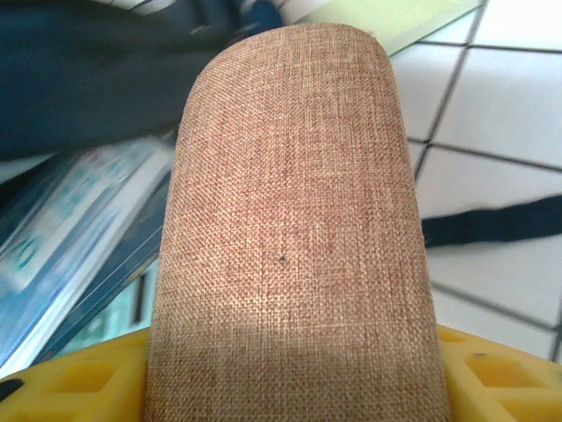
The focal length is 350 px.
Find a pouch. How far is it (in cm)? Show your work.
Position in the image: (294, 202)
Edges: (165, 222), (420, 222)
Size in pixels = 420 - 165 = 255 px
Real size ≈ 5.5 cm
Depth = focal length · real size / size in pixels = 350 · 5.5 / 255 = 7.5 cm
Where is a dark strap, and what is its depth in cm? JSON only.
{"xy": [500, 219], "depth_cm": 21.4}
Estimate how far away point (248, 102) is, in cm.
8.1
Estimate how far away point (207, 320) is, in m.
0.064
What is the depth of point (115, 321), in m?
0.213
